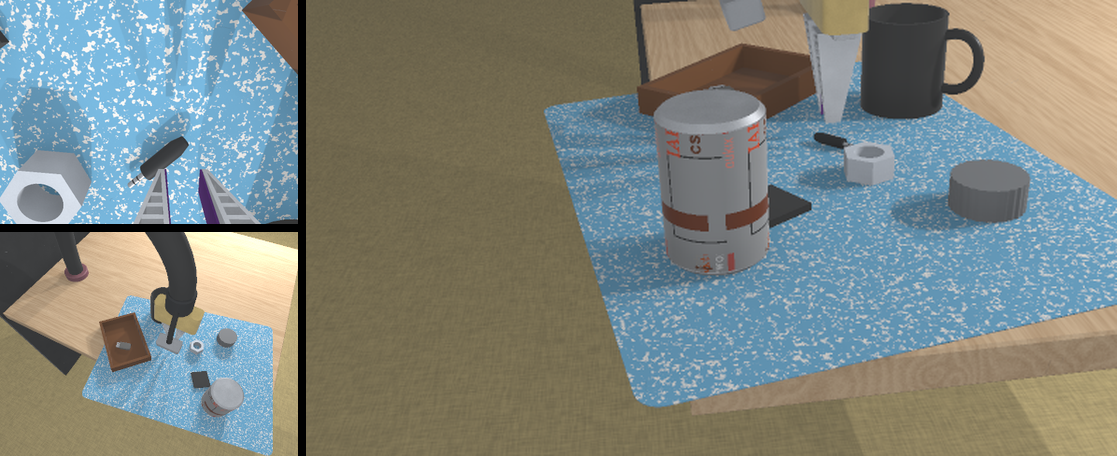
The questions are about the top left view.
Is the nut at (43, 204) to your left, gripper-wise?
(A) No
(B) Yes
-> B
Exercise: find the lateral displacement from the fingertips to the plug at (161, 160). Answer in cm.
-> 1.1 centimetres to the left.
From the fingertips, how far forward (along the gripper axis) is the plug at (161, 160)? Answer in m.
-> 0.014 metres.
